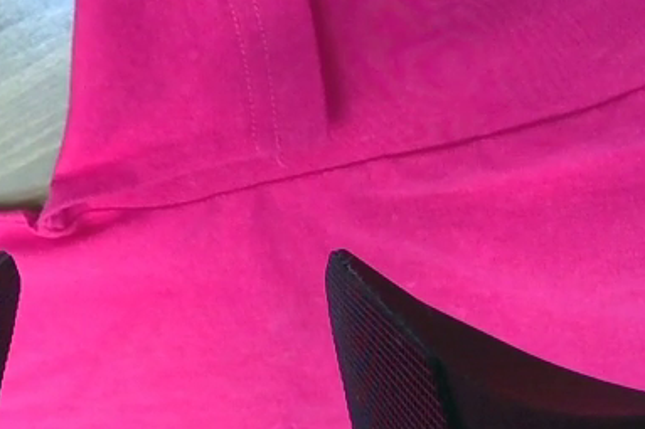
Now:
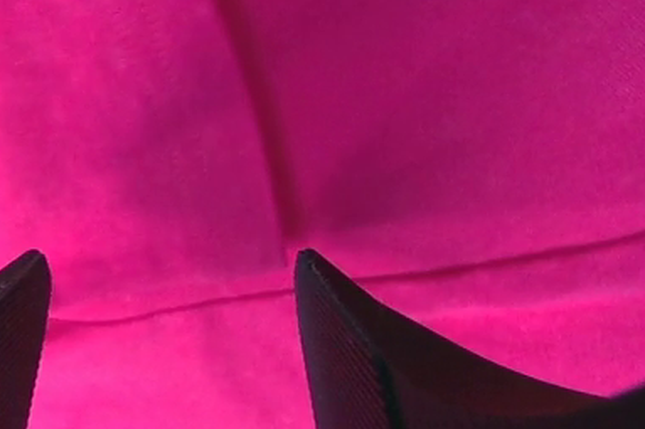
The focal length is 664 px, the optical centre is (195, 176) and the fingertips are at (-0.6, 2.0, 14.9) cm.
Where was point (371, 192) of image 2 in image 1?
[399, 76]
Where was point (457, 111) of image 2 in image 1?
[468, 2]
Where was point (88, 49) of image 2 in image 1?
out of view
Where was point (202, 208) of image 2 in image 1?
[262, 94]
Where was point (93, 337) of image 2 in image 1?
[159, 220]
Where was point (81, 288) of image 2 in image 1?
[154, 170]
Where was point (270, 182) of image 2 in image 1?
[319, 69]
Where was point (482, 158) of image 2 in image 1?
[486, 41]
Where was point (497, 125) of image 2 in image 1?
[498, 12]
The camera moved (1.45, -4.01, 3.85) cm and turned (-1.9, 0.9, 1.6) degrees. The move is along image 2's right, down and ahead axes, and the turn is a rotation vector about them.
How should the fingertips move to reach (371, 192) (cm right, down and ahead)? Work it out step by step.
Same point in image 1: (399, 76)
Lens distortion: small
Corrected for the turn = (399, 76) rotated by (1.9, -0.9, -1.6) degrees = (386, 48)
Shift in y = 48 - 192 = -144 px
Pixels from centre = 48 - 176 = -128 px
Depth = (focal length * move down - pixels from centre * move ahead) / shift = (664 * (-4.01) - (-128) * 3.85) / (-144) = (-2662.64 - (-492.8)) / (-144) = -2169.84 / (-144) = 15.1 cm
Right of the camera = (x - centre x) * depth / focal length = (371 - 195) * 15.1 / 664 = 4.0 cm
Down from the camera = (y - centre y) * depth / focal length = (192 - 176) * 15.1 / 664 = 0.4 cm
Offset = (right, down, depth) - fingertips = (4.0, 0.4, 15.1) - (-0.6, 2.0, 14.9) = (4.6, -1.6, 0.2) cm
Is that point where the fingertips would close? maybe
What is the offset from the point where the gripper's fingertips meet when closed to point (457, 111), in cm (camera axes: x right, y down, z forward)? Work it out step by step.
Same point in image 1: (468, 2)
Lens distortion: small
Corrected for the turn = (468, 2) rotated by (1.9, -0.9, -1.6) degrees = (453, -28)
Shift in y = -28 - 111 = -139 px
Pixels from centre = -28 - 176 = -204 px
Depth = (focal length * move down - pixels from centre * move ahead) / shift = (664 * (-4.01) - (-204) * 3.85) / (-139) = (-2662.64 - (-785.4)) / (-139) = -1877.24 / (-139) = 13.5 cm
Right of the camera = (x - centre x) * depth / focal length = (457 - 195) * 13.5 / 664 = 5.3 cm
Down from the camera = (y - centre y) * depth / focal length = (111 - 176) * 13.5 / 664 = -1.3 cm
Offset = (right, down, depth) - fingertips = (5.3, -1.3, 13.5) - (-0.6, 2.0, 14.9) = (5.9, -3.3, -1.4) cm
Is that point where the fingertips would close? no
